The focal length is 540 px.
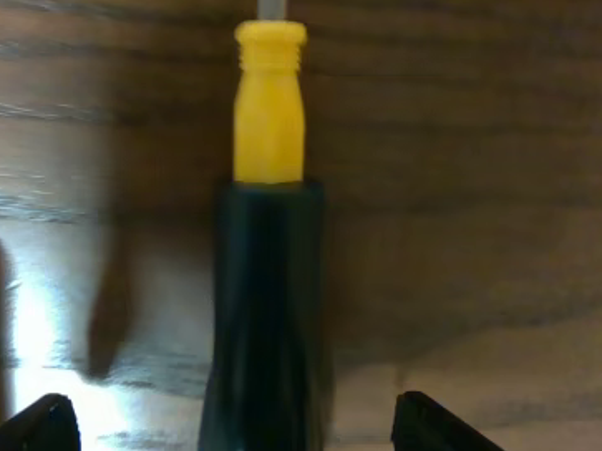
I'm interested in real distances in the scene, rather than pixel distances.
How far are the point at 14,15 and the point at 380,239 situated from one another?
0.075 meters

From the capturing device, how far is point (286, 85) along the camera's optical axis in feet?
0.270

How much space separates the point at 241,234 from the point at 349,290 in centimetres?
3.2

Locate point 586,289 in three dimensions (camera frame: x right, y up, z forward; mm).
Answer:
(56, -13, 115)

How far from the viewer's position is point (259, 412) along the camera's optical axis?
85mm

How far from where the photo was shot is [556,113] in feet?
0.342

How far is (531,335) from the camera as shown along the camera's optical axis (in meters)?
0.116

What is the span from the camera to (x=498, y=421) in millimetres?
121

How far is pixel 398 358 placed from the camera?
112mm

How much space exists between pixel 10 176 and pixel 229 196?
0.041 m

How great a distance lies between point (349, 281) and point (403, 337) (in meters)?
0.017

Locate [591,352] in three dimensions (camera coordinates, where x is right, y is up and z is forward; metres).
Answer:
(0.060, -0.027, 0.120)

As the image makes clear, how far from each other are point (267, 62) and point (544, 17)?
5.1 cm

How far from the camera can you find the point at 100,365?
0.101 m

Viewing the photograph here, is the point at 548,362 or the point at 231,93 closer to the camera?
the point at 231,93

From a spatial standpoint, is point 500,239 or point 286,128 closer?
point 286,128

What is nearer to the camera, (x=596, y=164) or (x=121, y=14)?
(x=121, y=14)

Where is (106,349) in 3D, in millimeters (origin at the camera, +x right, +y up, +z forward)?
(-38, -24, 101)

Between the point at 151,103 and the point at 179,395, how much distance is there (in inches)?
2.27

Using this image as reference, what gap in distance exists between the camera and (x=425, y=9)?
0.312ft

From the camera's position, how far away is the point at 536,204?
10.8 cm
